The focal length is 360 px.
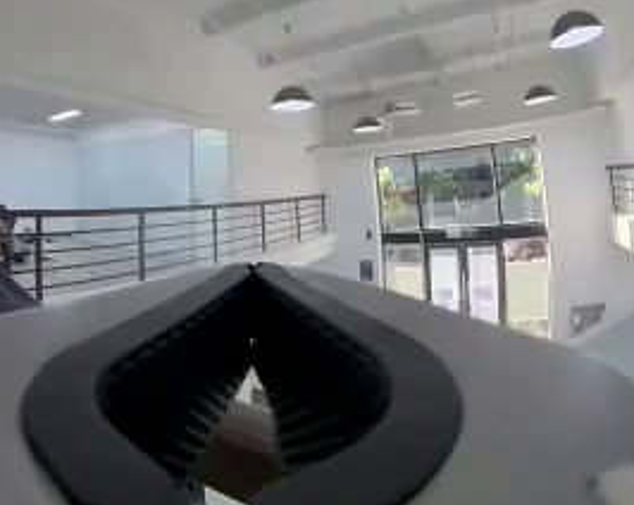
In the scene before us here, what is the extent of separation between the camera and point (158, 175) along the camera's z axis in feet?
18.421

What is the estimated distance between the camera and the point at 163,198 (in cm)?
563.6

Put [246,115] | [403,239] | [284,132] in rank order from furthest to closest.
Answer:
1. [403,239]
2. [284,132]
3. [246,115]

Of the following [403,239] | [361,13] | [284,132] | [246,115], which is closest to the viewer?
[361,13]

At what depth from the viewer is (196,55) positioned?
3804 millimetres

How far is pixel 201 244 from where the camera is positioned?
189.39 inches

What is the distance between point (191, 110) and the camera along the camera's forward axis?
3.909 metres

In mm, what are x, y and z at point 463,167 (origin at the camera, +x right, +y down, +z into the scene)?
(2704, -1390, 6468)

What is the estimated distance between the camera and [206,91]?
4.072m

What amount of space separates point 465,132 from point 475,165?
738mm

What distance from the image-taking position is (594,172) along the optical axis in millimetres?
5458

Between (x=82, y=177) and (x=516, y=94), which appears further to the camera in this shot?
(x=82, y=177)

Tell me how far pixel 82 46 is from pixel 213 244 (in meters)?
2.889

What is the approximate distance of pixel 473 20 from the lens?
3935 mm

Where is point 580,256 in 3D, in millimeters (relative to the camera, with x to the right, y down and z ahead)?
(4403, 367, 5862)

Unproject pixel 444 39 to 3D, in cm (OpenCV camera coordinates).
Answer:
(192.1, -281.8, 441.9)

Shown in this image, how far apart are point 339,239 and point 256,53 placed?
13.075ft

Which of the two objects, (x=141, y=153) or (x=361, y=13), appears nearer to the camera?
(x=361, y=13)

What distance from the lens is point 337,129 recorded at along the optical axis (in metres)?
6.711

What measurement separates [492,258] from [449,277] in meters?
0.847

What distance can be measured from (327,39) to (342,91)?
1808 mm

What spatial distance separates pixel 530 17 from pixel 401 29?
5.961 feet
